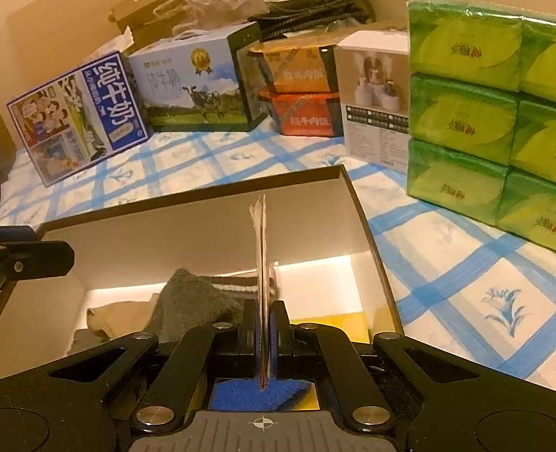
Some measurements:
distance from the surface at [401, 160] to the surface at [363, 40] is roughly 18 cm
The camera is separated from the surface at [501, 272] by 33 cm.
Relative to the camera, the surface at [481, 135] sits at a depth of 35 cm.
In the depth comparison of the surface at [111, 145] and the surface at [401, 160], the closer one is the surface at [401, 160].
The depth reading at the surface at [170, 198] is 35 cm.
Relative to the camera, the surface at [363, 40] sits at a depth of 45 cm.
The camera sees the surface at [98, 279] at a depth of 41 cm.
